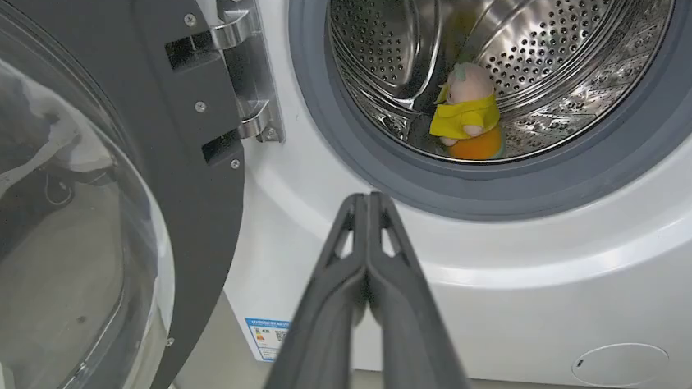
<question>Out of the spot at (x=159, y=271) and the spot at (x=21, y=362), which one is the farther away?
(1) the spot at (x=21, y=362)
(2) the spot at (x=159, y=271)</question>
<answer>(1) the spot at (x=21, y=362)</answer>
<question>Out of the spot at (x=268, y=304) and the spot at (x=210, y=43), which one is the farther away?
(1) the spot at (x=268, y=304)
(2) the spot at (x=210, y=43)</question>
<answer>(1) the spot at (x=268, y=304)</answer>
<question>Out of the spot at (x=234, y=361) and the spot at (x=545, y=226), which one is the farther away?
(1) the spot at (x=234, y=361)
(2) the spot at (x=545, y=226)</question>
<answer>(1) the spot at (x=234, y=361)</answer>
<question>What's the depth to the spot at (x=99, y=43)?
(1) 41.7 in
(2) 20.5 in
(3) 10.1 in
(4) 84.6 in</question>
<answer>(3) 10.1 in</answer>
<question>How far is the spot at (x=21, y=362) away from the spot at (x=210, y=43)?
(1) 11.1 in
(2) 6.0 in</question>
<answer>(1) 11.1 in</answer>
